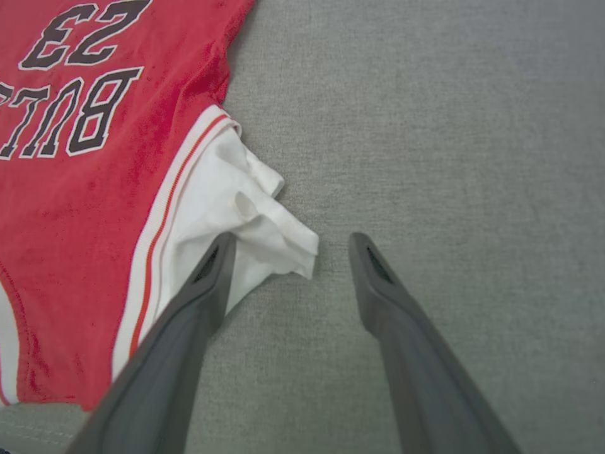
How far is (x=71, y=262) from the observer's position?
0.534 feet

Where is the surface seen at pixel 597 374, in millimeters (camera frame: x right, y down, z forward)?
(124, 62, 128)

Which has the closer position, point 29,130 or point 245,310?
point 245,310

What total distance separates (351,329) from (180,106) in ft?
0.50

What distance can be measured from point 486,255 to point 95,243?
203 mm

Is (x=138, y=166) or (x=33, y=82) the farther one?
(x=33, y=82)

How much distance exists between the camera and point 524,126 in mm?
168

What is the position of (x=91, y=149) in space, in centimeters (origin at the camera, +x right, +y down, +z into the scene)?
(-13.0, -4.8, 18.0)

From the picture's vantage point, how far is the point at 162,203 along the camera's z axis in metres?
0.16

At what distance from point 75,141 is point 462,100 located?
0.24m

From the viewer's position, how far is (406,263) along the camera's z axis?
0.15m

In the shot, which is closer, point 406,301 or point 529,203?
point 406,301

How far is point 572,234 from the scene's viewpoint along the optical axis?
0.483 ft

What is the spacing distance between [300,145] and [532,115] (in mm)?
128

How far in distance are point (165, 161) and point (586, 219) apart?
0.709 ft

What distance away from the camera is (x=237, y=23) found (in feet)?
0.67

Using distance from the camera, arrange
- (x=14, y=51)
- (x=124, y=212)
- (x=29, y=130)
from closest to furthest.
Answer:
1. (x=124, y=212)
2. (x=29, y=130)
3. (x=14, y=51)

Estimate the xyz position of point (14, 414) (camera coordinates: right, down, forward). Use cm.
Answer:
(-15.1, 9.9, 14.6)

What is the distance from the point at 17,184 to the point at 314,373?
0.696ft

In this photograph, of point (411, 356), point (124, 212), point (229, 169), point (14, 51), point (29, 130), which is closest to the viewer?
point (411, 356)

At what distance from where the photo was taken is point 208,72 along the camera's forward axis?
180 mm

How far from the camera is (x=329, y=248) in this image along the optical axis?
0.15 metres

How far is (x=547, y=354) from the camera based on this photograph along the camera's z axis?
0.13 meters
